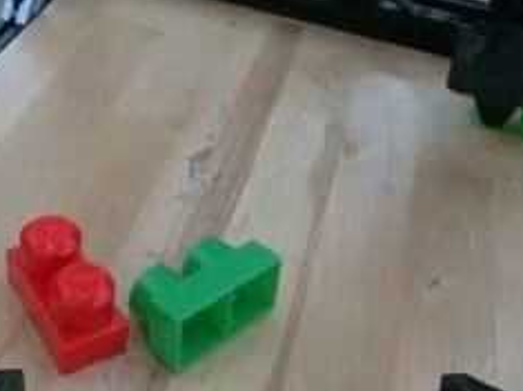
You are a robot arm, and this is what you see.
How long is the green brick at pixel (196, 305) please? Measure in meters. It's 0.066 meters long.
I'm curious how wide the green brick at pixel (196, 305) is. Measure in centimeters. Maybe 4.3 centimeters.
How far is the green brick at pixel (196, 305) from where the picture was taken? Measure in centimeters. Roughly 29.3 centimeters from the viewpoint.
